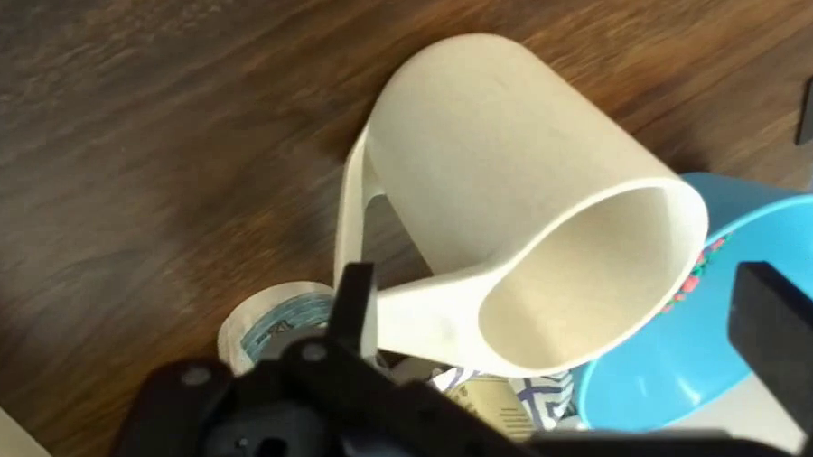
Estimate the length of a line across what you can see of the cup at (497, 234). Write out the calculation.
Actual span ≈ 12.5 cm
Edges: (366, 124), (622, 339)
Span in pixels = sqrt((622 - 366)^2 + (339 - 124)^2) = 334 px
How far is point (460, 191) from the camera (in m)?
0.212
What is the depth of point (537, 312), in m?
0.246
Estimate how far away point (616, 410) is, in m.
0.370
